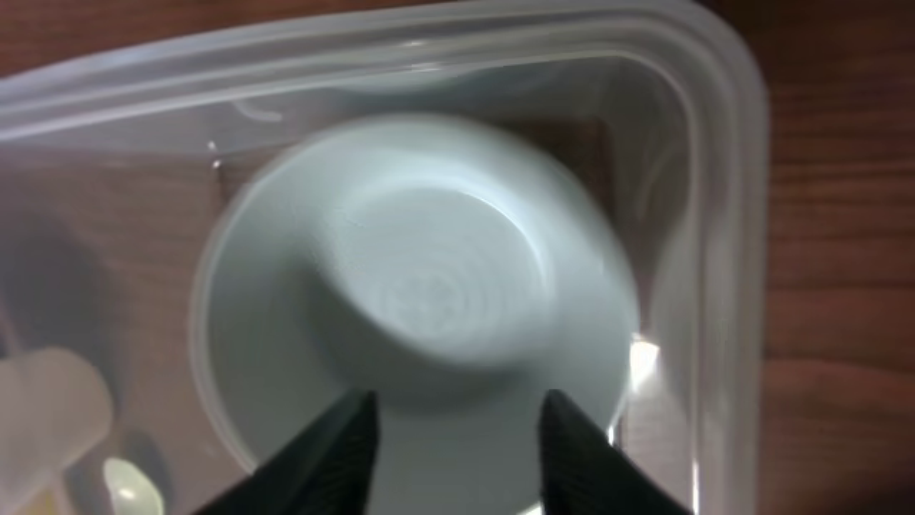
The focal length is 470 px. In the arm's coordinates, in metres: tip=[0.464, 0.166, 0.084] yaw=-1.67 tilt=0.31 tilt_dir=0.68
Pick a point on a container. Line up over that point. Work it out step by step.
Container: pixel (145, 128)
Going straight down, the gripper lands at: (505, 299)
Gap right in the image ≈ -0.159 m
Gap up in the image ≈ 0.066 m
Image right, in the arm's axes = (cos(yaw), sin(yaw)) = (cos(-1.67), sin(-1.67)) = (-0.099, -0.995)
Image up, in the arm's axes = (-sin(yaw), cos(yaw)) = (0.995, -0.099)
Move = gap right · image right + gap up · image up = -0.159 · (-0.099, -0.995) + 0.066 · (0.995, -0.099) = (0.081, 0.152) m
Goal = tip + move = (0.464, 0.166) + (0.081, 0.152) = (0.545, 0.318) m
Length of the move = √(0.081² + 0.152²) = 0.172 m
Lined up to begin with (within 0.02 m)? 0.172 ≥ 0.02, so no
